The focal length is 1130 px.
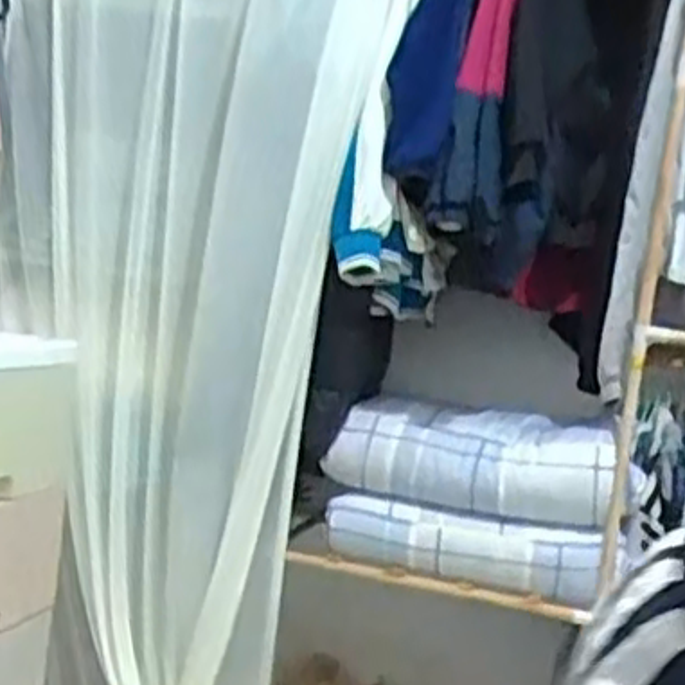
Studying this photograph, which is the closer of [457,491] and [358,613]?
[457,491]

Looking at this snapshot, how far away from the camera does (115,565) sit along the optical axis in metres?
1.531

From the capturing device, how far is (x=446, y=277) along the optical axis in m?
1.677

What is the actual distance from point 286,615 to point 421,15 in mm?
909

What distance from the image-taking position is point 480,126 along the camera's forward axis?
4.841 feet

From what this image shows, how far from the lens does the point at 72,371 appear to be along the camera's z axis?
4.442 ft

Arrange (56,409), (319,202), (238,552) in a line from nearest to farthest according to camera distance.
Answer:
(56,409) → (319,202) → (238,552)

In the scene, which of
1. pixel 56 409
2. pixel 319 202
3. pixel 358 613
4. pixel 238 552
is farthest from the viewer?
pixel 358 613

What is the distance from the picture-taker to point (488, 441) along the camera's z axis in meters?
1.620

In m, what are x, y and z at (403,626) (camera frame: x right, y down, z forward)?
(0.101, 0.470, 1.852)

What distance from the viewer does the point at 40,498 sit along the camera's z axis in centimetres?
131.3

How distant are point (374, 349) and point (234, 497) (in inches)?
12.32

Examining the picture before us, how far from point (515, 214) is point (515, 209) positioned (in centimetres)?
1.8

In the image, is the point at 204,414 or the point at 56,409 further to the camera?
the point at 204,414

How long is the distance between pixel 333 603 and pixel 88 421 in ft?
1.850

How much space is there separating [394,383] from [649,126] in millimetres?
557

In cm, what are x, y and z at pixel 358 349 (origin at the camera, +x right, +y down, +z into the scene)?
(2.4, 1.1, 169.7)

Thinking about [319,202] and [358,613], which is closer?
[319,202]

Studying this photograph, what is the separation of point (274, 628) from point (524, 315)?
622 millimetres

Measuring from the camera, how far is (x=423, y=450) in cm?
160.7

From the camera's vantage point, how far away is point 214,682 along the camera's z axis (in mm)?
1613

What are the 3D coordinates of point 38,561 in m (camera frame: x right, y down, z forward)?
(-0.356, 0.257, 1.331)

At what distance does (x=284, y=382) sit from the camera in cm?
162.0
